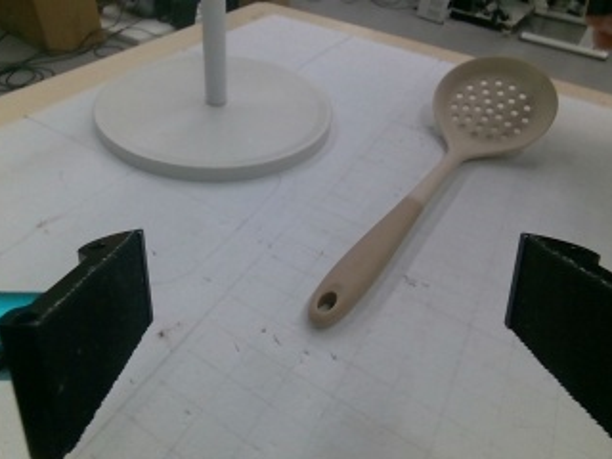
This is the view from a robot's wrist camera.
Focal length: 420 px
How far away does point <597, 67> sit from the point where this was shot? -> about 2.47m
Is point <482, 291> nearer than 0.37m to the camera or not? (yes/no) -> yes
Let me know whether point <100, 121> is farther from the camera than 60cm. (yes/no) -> no
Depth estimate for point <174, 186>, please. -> about 0.30m
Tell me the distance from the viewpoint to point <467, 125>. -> about 0.38m
